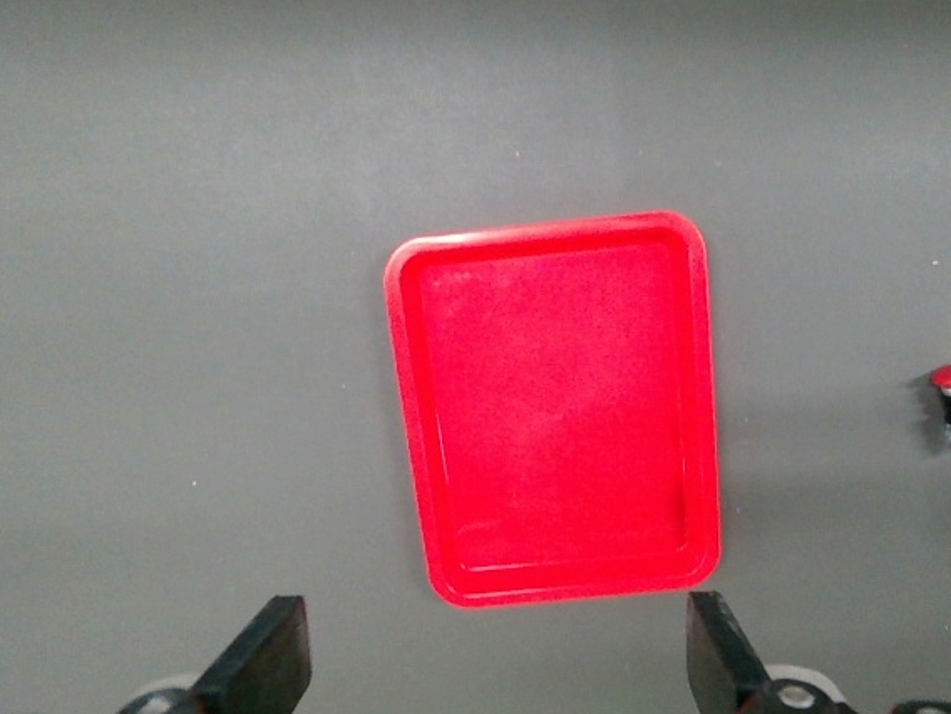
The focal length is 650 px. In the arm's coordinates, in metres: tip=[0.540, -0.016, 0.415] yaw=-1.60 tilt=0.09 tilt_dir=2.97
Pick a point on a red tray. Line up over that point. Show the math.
Red tray: pixel (553, 342)
Going straight down, the gripper lands at: (535, 377)
Gap right in the image ≈ 0.016 m
Gap up in the image ≈ 0.031 m
Image right, in the arm's axes = (cos(yaw), sin(yaw)) = (cos(-1.60), sin(-1.60)) = (-0.029, -1.000)
Image up, in the arm's axes = (-sin(yaw), cos(yaw)) = (1.000, -0.029)
Move = gap right × image right + gap up × image up = 0.016 × (-0.029, -1.000) + 0.031 × (1.000, -0.029) = (0.031, -0.017) m
Target = tip + move = (0.540, -0.016) + (0.031, -0.017) = (0.571, -0.033) m
Distance to move = √(0.031² + (-0.017)²) = 0.035 m
Lined up before the move (within 0.02 m)? 0.035 ≥ 0.02, so no
